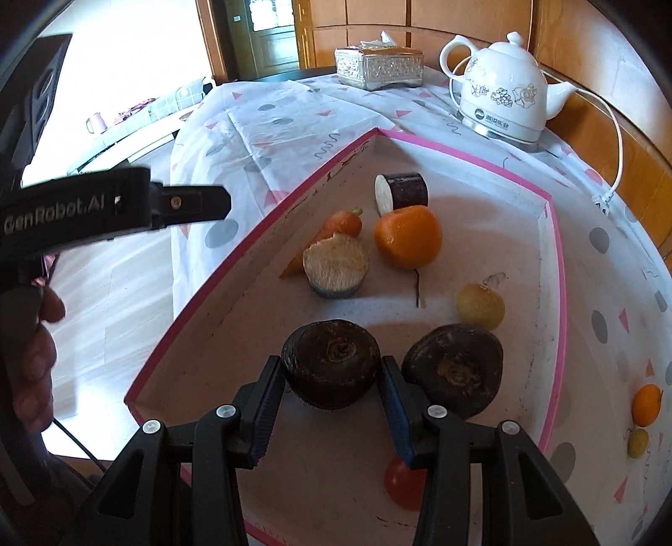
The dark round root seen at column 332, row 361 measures 4 centimetres across.
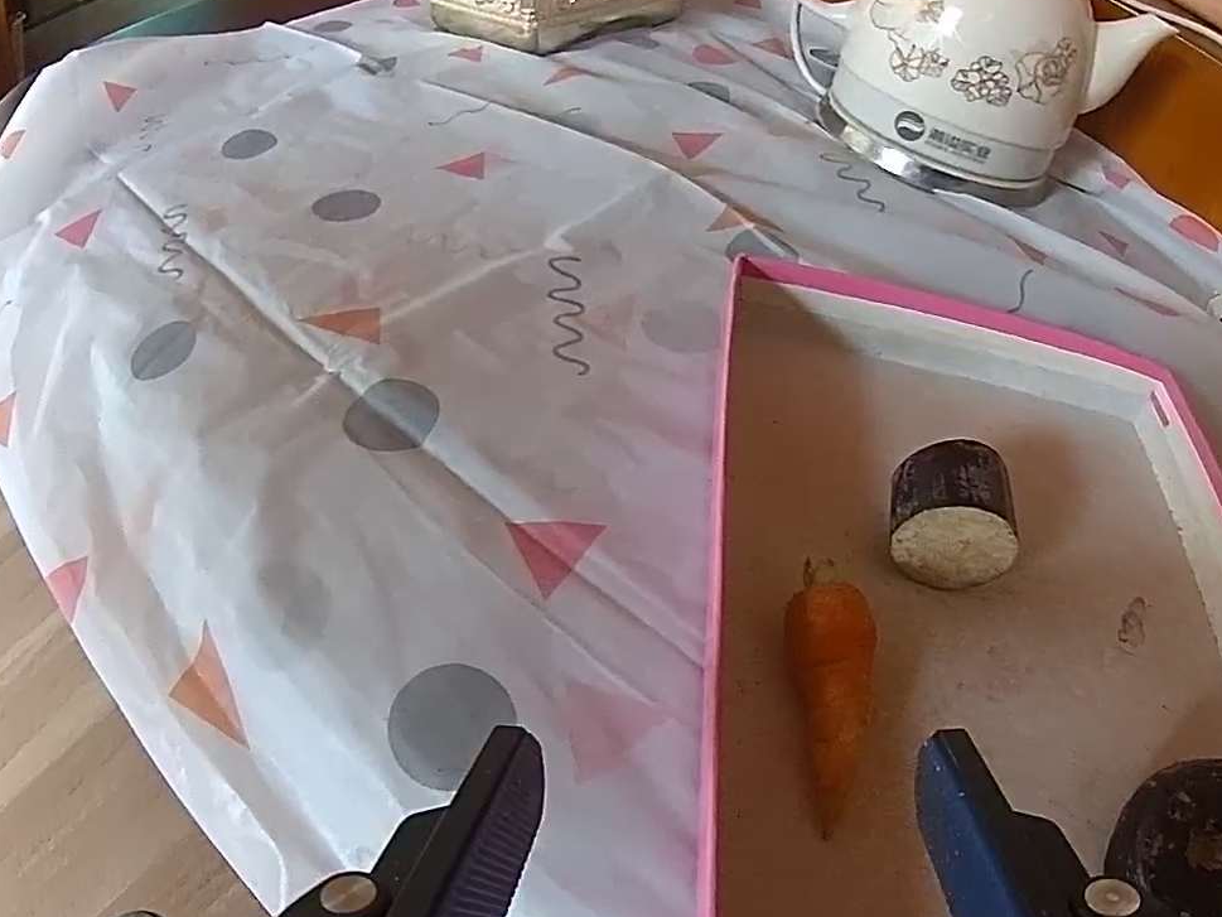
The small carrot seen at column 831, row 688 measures 2 centimetres across.
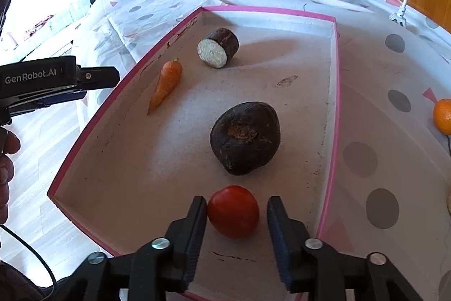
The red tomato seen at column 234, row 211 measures 3 centimetres across.
